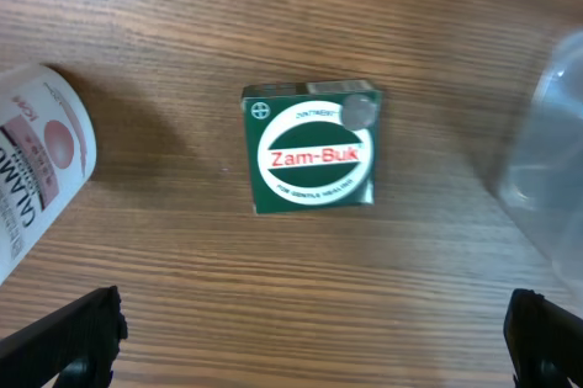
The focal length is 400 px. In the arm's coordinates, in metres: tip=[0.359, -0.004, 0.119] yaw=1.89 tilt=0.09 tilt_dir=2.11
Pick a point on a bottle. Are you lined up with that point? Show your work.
Bottle: at (8, 129)
Going straight down, the gripper lands at: (295, 142)
Gap right in the image ≈ -0.103 m
Gap up in the image ≈ 0.023 m
Image right, in the arm's axes = (cos(yaw), sin(yaw)) = (cos(1.89), sin(1.89)) = (-0.314, 0.949)
Image up, in the arm's axes = (-sin(yaw), cos(yaw)) = (-0.949, -0.314)
Move = gap right · image right + gap up · image up = -0.103 · (-0.314, 0.949) + 0.023 · (-0.949, -0.314) = (0.011, -0.105) m
Goal = tip + move = (0.359, -0.004) + (0.011, -0.105) = (0.370, -0.109) m
Length of the move = √(0.011² + (-0.105)²) = 0.106 m
Lined up (within 0.02 m)? 0.106 ≥ 0.02, so no
